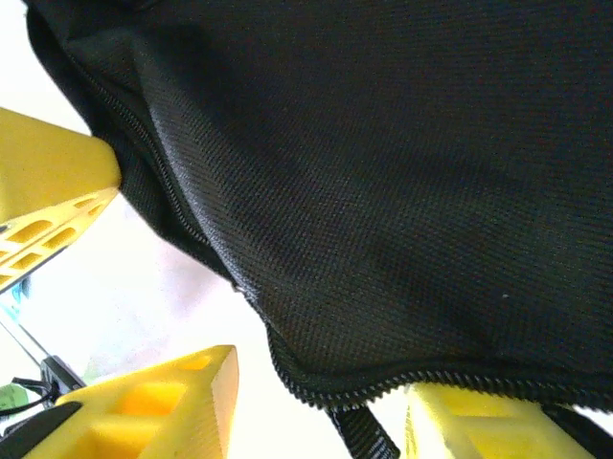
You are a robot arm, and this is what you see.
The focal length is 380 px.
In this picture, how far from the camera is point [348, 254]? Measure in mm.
Approx. 84 millimetres

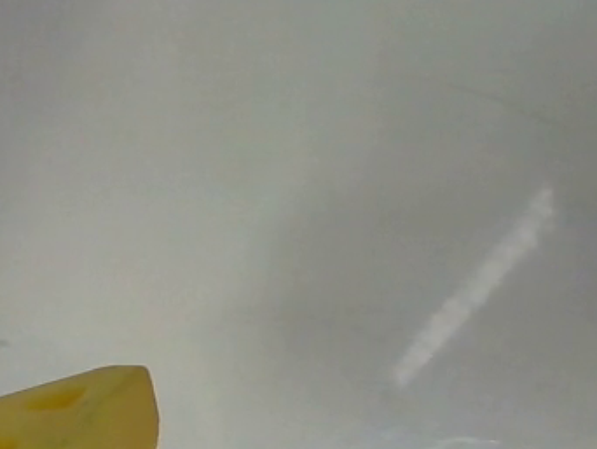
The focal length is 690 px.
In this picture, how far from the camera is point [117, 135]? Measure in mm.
Approx. 111 millimetres

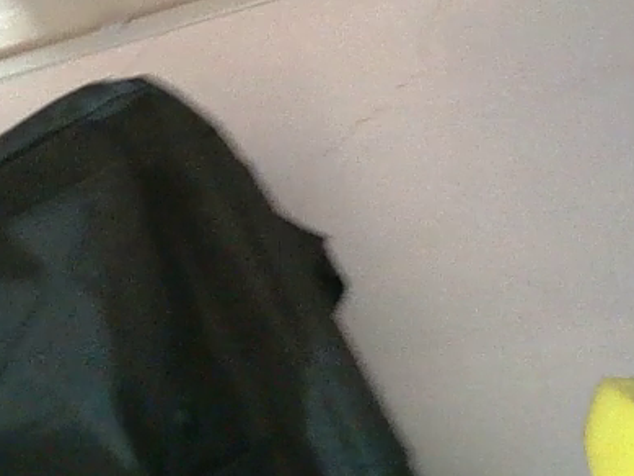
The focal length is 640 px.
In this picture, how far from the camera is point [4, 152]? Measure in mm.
Approx. 313 millimetres

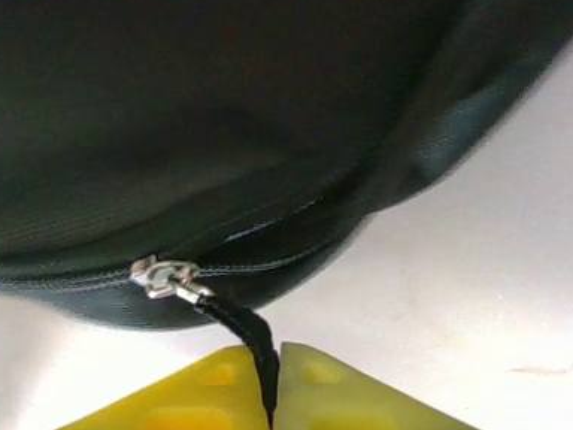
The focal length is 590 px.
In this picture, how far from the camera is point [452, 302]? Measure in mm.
Approx. 200 millimetres

